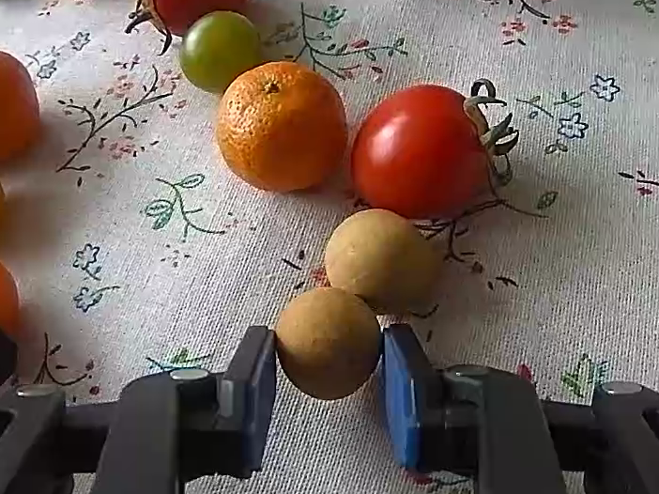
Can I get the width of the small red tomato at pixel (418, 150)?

35 millimeters.

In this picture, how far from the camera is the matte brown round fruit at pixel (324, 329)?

135 millimeters.

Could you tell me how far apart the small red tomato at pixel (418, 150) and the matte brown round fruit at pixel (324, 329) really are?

57 millimeters.

